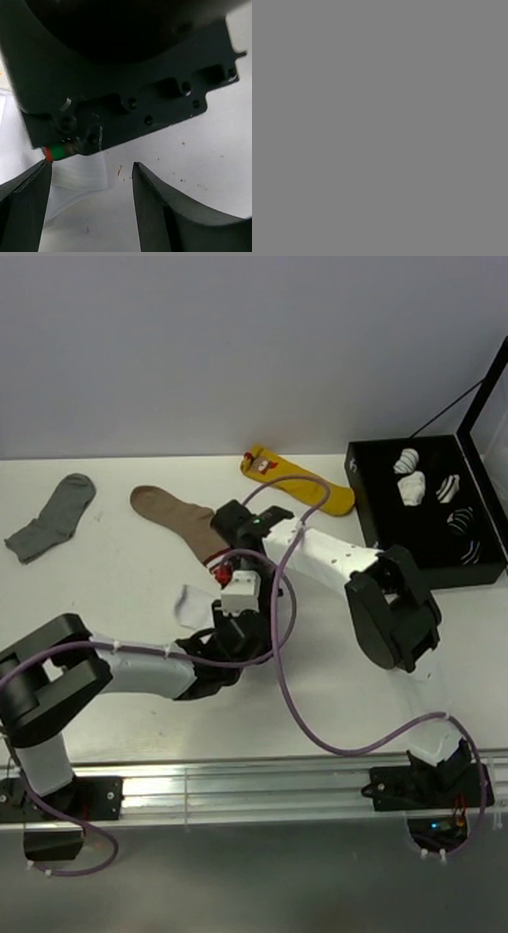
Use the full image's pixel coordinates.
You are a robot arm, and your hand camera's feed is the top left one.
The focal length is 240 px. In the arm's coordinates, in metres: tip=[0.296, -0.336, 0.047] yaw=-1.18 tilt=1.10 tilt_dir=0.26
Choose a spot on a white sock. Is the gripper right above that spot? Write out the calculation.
White sock: at (84, 175)
Spot straight below the gripper: (81, 169)
Error right in the picture ≈ 0.003 m
Error up in the picture ≈ -0.005 m
Picture right, in the arm's axes = (cos(yaw), sin(yaw)) = (cos(-1.18), sin(-1.18)) = (0.381, -0.925)
Picture up, in the arm's axes = (-sin(yaw), cos(yaw)) = (0.925, 0.381)
Move = error right × picture right + error up × picture up = 0.003 × (0.381, -0.925) + (-0.005) × (0.925, 0.381) = (-0.003, -0.005) m
Target = tip + move = (0.296, -0.336) + (-0.003, -0.005) = (0.293, -0.341) m
Distance to move = √((-0.003)² + (-0.005)²) = 0.006 m
Lined up (within 0.02 m)? 0.006 < 0.02, so yes
